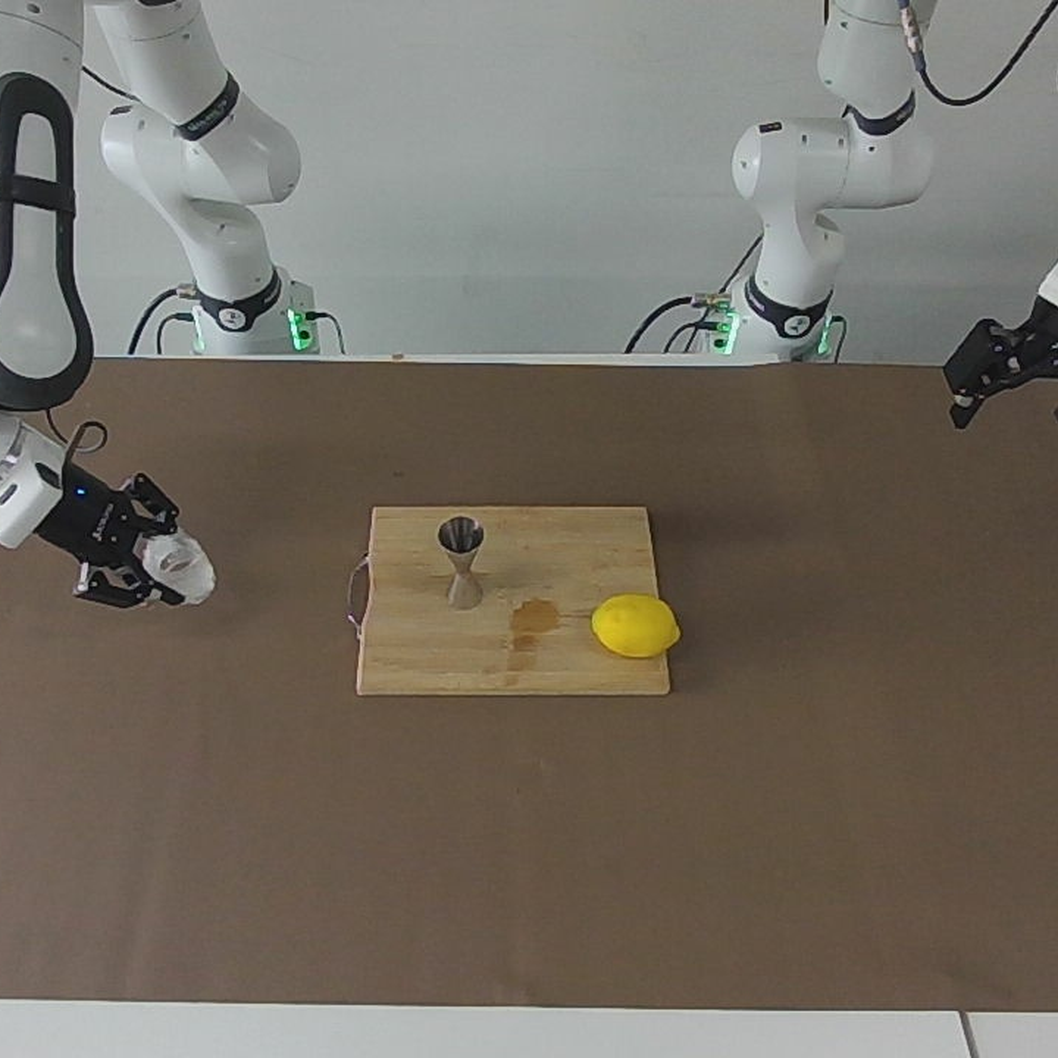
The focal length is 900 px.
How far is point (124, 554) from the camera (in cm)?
87.2
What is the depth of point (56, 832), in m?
0.86
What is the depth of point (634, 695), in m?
0.95
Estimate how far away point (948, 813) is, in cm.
88.6
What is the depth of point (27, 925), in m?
0.82
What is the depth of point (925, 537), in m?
1.08
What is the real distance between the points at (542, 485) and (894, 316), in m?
1.27
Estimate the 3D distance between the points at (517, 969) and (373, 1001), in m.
0.13
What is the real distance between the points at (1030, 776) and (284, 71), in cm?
151.5
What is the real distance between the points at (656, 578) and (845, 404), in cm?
40.0
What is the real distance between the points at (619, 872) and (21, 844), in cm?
56.9
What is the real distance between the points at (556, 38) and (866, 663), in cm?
114.1
